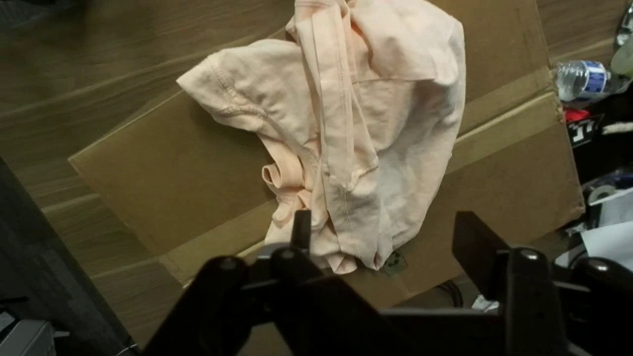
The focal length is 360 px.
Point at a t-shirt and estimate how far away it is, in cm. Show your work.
Pixel: (406, 109)
Endpoints: (262, 176), (466, 67)
Span in the image = √((466 − 262)² + (176 − 67)²) = 231 px
Real span ≈ 20.9 cm
Distance from the camera = focal length × real span / span in the image = 360 × 20.9 / 231 = 32.6 cm
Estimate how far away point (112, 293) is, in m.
0.751
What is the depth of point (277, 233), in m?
0.372
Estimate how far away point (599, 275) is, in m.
0.109
